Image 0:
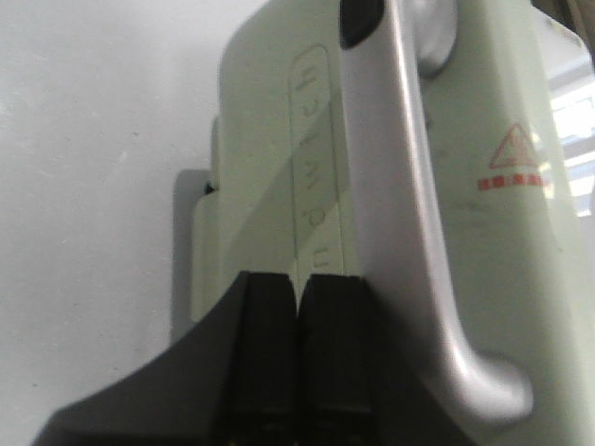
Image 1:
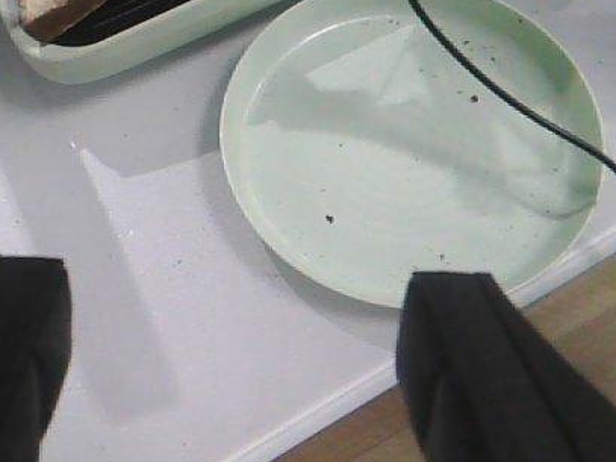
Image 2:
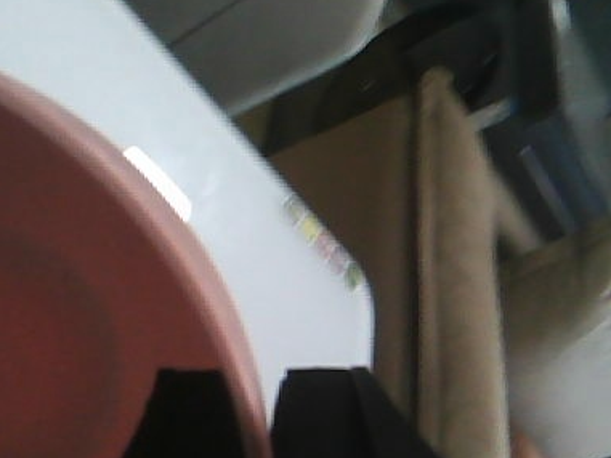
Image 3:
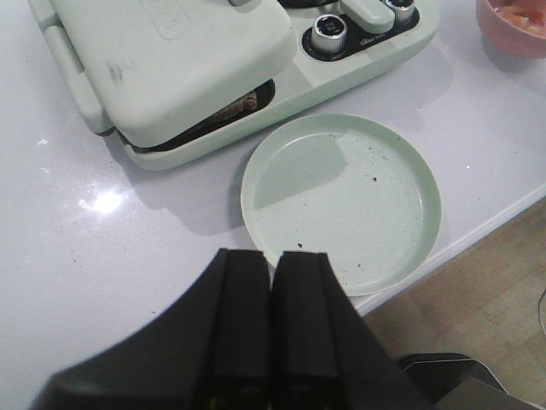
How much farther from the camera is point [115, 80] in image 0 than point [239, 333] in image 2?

220 millimetres

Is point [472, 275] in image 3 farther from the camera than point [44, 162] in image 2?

yes

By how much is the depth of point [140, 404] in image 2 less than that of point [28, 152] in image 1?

229 millimetres

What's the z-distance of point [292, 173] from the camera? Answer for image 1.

375 millimetres

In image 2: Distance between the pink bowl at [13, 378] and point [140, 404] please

30 millimetres

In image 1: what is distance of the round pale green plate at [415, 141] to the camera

383 millimetres

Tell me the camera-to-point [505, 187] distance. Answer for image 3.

418 millimetres

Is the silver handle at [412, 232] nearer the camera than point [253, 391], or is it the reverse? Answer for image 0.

point [253, 391]

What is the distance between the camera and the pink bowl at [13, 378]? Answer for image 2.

162 millimetres

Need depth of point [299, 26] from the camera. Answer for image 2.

1058 millimetres

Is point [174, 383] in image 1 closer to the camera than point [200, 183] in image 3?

yes

